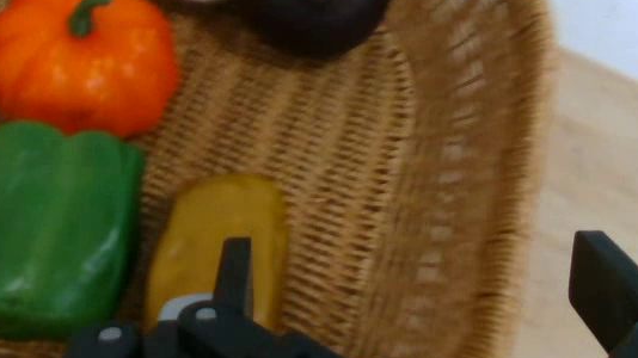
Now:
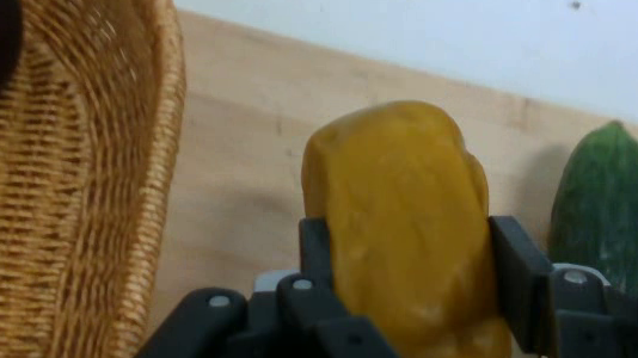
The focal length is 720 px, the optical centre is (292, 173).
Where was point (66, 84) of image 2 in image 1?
[397, 51]
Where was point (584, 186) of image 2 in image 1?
out of view
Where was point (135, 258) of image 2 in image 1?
[527, 186]
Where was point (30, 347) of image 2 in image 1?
[363, 255]
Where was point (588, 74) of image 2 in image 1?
out of view
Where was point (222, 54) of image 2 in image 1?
hidden
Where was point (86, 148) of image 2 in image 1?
[411, 107]
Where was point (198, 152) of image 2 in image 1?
hidden
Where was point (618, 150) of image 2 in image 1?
out of view
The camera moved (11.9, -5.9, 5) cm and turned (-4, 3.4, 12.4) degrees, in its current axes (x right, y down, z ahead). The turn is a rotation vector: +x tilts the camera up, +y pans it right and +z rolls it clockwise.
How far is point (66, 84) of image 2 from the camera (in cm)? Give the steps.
In image 1: (397, 51)
Lens distortion: small
With the camera's turn undone = (397, 51) rotated by (4, -3.4, -12.4) degrees = (321, -16)
Disparity in x = 321 - 66 = 255 px
Pixels from centre = 321 - 292 = 29 px
Depth = (focal length * move right - pixels from centre * move ahead) / disparity = (720 * 11.9 - 29 * 5) / 255 = (8568 - 145) / 255 = 8423 / 255 = 33.0 cm
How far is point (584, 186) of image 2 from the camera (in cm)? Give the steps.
In image 1: out of view, so can't triangulate
Estimated depth ≈ 29.8 cm
